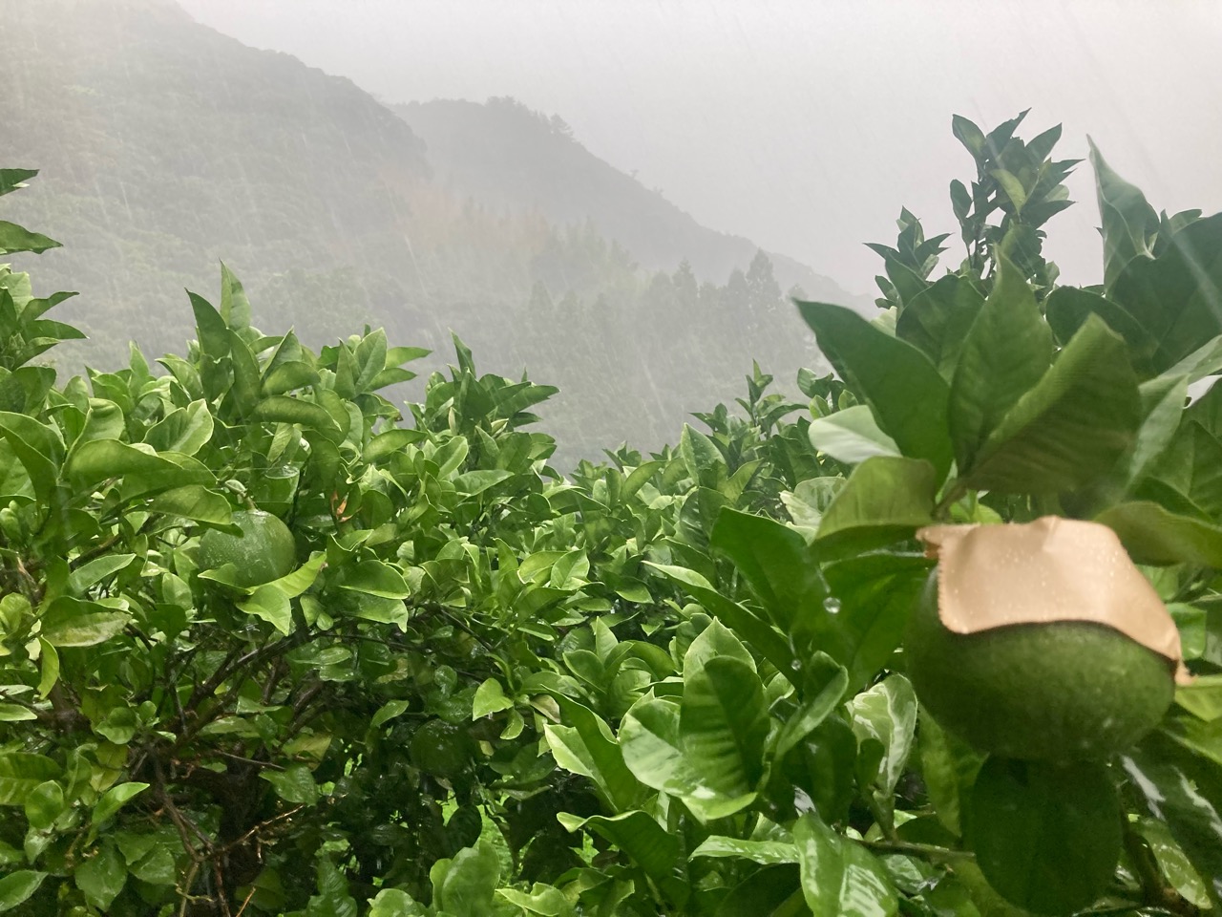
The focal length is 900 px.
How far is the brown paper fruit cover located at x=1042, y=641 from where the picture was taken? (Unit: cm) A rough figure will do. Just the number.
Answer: 31
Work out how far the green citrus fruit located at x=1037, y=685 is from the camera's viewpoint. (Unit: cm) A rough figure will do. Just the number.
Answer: 30
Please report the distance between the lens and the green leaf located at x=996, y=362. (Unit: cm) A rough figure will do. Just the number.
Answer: 33
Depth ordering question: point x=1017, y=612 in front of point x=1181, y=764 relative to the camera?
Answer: Yes.
